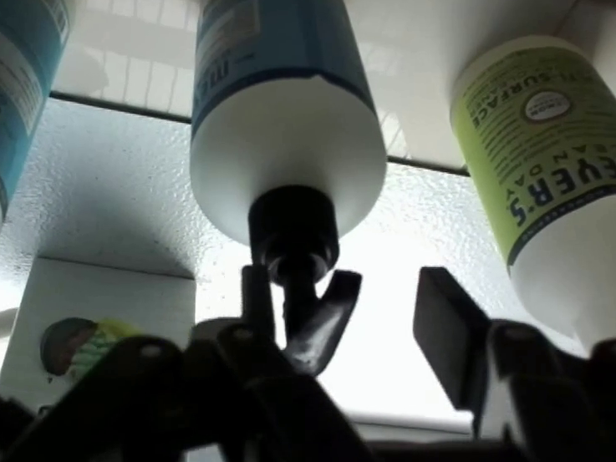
(1) How far is the spot at x=409, y=139 from where the picture was taken, in centimeters? Round it. Spell it out.
Solution: thirty-four centimetres
(2) Taking depth into account, what's the distance between the spot at x=499, y=370 and the spot at x=500, y=13, in centimeters? Round it. Spell it out.
Solution: twenty-two centimetres
(3) Report the point-to-point distance between the spot at x=96, y=189 and the spot at x=409, y=139. In centimeters, please. Round it. Spell it out.
Solution: eighteen centimetres
(4) Please give distance of the spot at x=549, y=59 from the spot at x=441, y=43. In centimeters, please. Round it. Spell it out.
Solution: five centimetres
(5) How far back from the lens is the spot at x=499, y=370, in centimeters? Round it. Spell it out.
Solution: twelve centimetres
(6) in the picture how much farther away the spot at x=96, y=189 is than the spot at x=500, y=13
In centimeters, please. Round it. Spell it out.
Solution: five centimetres
(7) I'm checking: the spot at x=441, y=43 further than 20 centimetres from the camera? Reply YES or NO.
Solution: YES
